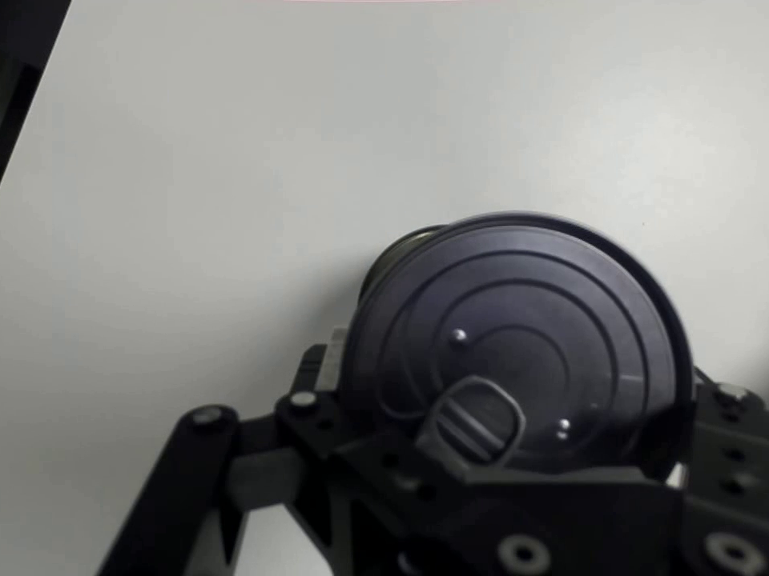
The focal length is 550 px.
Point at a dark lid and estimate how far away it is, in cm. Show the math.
Position in the image: (518, 306)
Endpoints: (352, 322), (690, 359)
Size in pixels = √((690 − 352)² + (359 − 322)²) = 340 px
Real size ≈ 8.1 cm
Distance = focal length × real size ÷ size in pixels = 550 × 8.1 ÷ 340 = 13.1 cm
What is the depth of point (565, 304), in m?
0.133
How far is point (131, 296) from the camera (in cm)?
34.0
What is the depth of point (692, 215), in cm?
31.7
